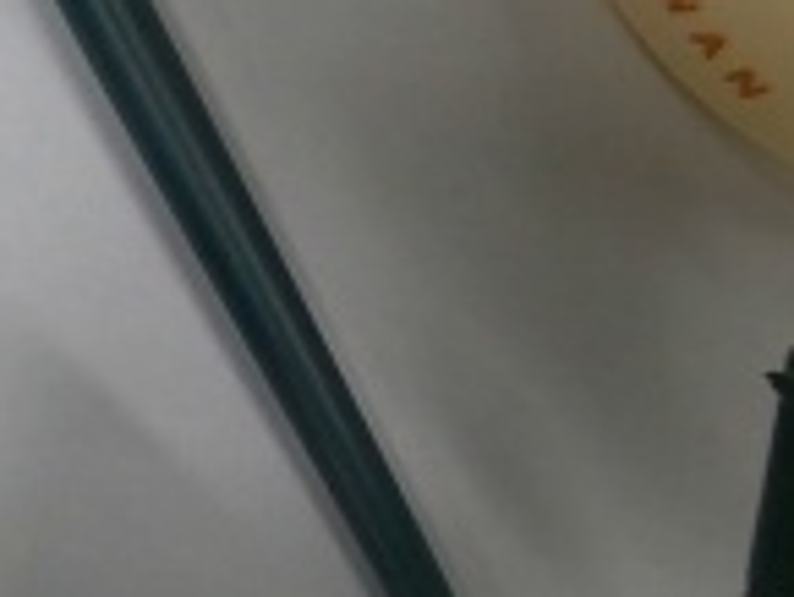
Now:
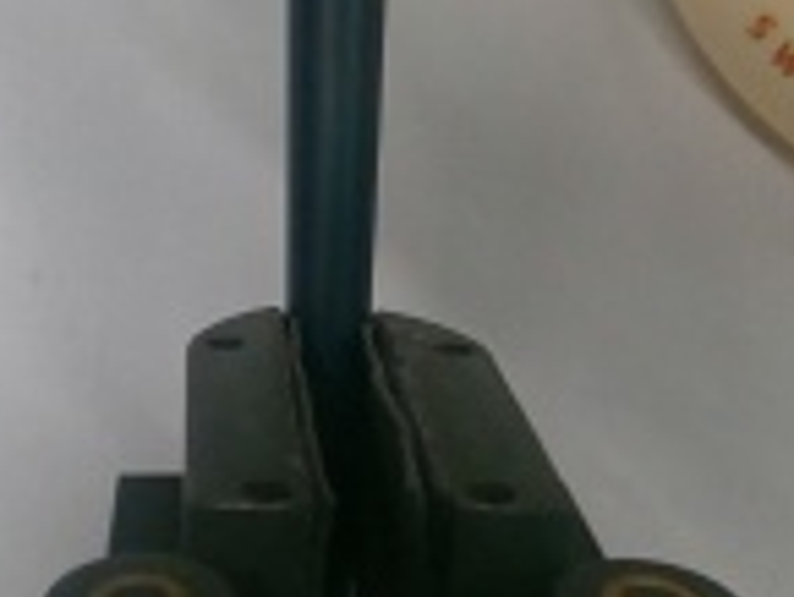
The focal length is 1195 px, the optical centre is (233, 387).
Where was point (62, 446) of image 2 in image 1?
out of view
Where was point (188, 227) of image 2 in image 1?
out of view
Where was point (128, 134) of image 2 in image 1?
out of view
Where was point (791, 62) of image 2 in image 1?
out of view
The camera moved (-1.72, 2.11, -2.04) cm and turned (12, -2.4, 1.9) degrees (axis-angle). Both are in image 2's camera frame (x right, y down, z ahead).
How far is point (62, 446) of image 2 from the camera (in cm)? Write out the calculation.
Same point in image 1: out of view, so can't triangulate
Estimated depth ≈ 13.6 cm
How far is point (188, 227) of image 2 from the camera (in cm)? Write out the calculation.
Same point in image 1: out of view, so can't triangulate
Estimated depth ≈ 14.1 cm
